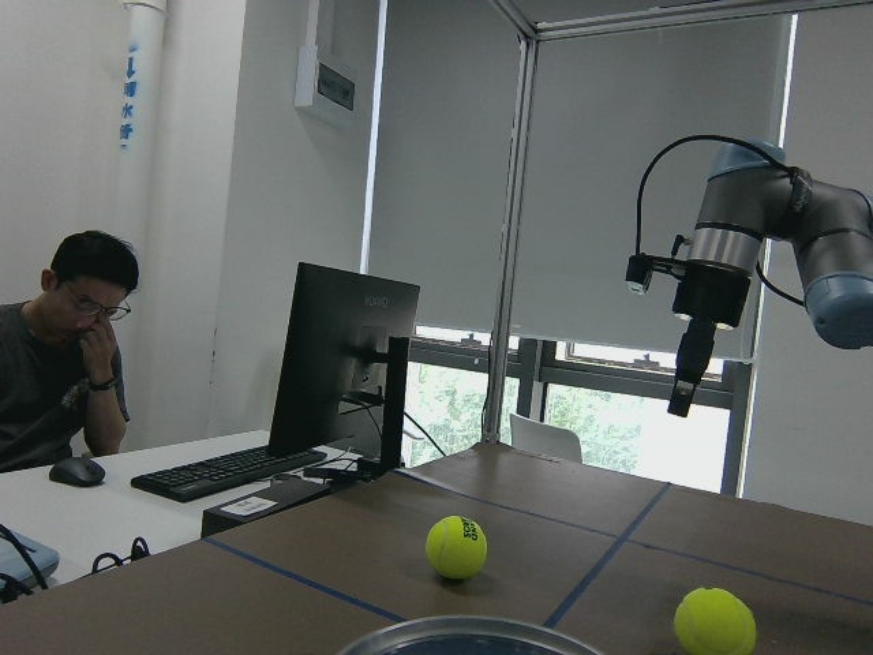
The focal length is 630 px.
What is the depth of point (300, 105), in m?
2.56
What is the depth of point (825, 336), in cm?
64.1
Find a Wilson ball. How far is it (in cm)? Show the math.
Position in the image: (456, 546)
Endpoints: (456, 516), (456, 579)
Apparent span = 579 - 516 = 63 px
Physical span: about 6.5 cm
Depth = focal length * physical span / apparent span = 630 * 6.5 / 63 = 65.0 cm
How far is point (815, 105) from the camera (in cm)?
219.5
